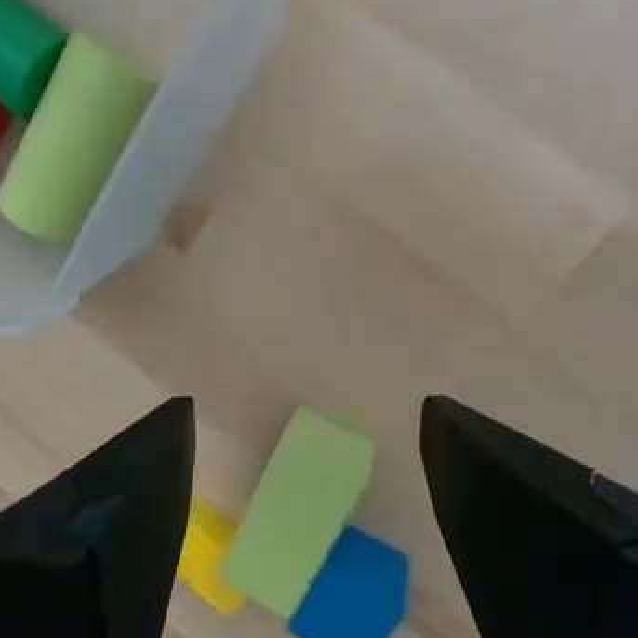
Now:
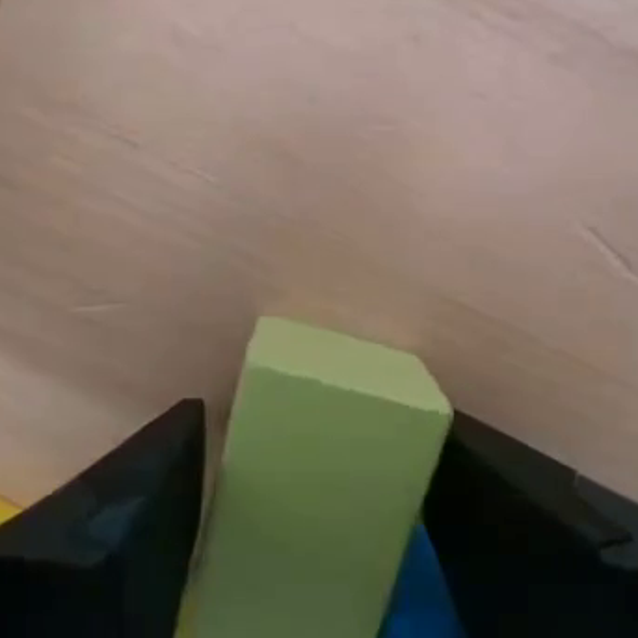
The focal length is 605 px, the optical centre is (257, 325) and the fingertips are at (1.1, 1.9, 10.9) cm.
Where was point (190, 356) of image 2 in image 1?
[261, 420]
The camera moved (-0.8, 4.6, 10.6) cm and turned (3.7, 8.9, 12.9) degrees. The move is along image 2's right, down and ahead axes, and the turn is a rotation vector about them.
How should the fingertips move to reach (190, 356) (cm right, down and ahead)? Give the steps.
Match in image 1: (261, 420)
Lens distortion: small
Corrected for the turn = (261, 420) rotated by (-3.7, -8.9, -12.9) degrees = (193, 469)
Disparity in y = 469 - 356 = 113 px
Pixels from centre = 469 - 325 = 144 px
Depth = (focal length * move down - pixels from centre * move ahead) / disparity = (605 * 4.6 - 144 * 10.6) / 113 = (2783 - 1526.4) / 113 = 1256.6 / 113 = 11.1 cm
Right of the camera = (x - centre x) * depth / focal length = (190 - 257) * 11.1 / 605 = -1.2 cm
Down from the camera = (y - centre y) * depth / focal length = (356 - 325) * 11.1 / 605 = 0.6 cm
From the fingertips = (right, down, depth) - fingertips = (-1.2, 0.6, 11.1) - (1.1, 1.9, 10.9) = (-2.3, -1.3, 0.2) cm
Would the fingertips close on that exact spot? maybe
